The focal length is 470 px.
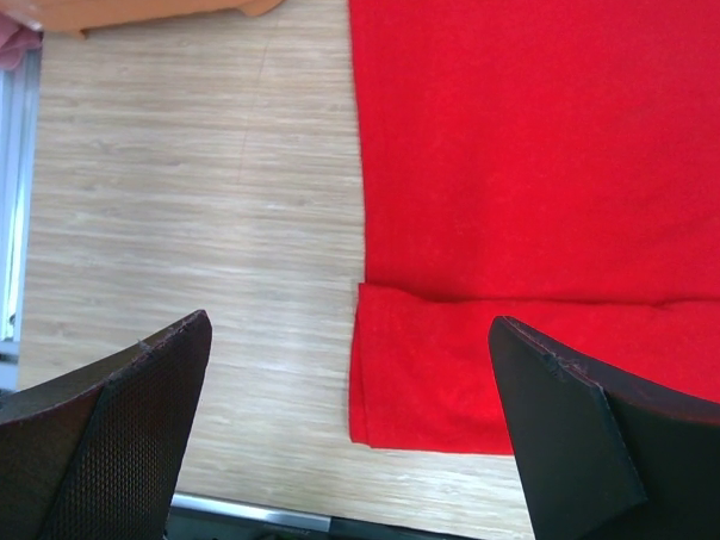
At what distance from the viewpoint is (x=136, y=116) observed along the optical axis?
0.350 meters

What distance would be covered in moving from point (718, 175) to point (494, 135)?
0.141m

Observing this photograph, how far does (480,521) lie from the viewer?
31.8 centimetres

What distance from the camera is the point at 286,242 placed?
1.099 feet

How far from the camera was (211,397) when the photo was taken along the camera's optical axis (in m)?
0.344

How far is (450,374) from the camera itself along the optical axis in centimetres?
31.7

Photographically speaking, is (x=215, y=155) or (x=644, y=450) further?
(x=215, y=155)

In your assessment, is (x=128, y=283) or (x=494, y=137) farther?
(x=128, y=283)

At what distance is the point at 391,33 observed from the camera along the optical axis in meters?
0.321

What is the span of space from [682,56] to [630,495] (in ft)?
1.057

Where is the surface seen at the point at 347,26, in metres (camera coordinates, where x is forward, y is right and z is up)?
(0.327, -0.009, 0.171)

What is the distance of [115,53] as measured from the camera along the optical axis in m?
0.352

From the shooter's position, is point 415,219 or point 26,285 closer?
point 415,219

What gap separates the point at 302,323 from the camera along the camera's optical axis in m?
0.334

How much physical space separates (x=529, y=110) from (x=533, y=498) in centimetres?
26.3

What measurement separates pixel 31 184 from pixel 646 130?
1.475ft

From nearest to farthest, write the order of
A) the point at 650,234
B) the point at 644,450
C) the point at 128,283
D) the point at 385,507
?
the point at 644,450 < the point at 650,234 < the point at 385,507 < the point at 128,283

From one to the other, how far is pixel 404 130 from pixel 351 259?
9.6 cm

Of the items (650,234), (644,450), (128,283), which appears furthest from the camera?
(128,283)

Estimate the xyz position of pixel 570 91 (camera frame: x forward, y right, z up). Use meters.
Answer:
(0.305, 0.139, 0.118)

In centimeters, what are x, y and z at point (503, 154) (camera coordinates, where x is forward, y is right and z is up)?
(31.1, 9.6, 7.7)

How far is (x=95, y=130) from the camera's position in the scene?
0.355 meters

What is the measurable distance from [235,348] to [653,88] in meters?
0.333
